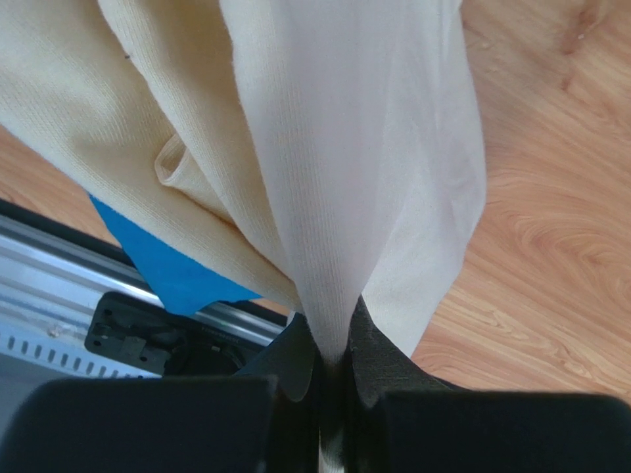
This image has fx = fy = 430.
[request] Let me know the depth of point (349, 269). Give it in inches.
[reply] About 4.0 inches.
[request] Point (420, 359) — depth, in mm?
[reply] About 389 millimeters.
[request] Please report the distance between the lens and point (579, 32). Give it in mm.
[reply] About 242 millimeters.
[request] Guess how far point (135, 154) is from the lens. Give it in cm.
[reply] About 17.7 centimeters.
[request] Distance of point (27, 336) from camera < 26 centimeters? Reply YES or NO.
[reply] NO.
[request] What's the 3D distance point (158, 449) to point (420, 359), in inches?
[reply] About 15.3 inches.
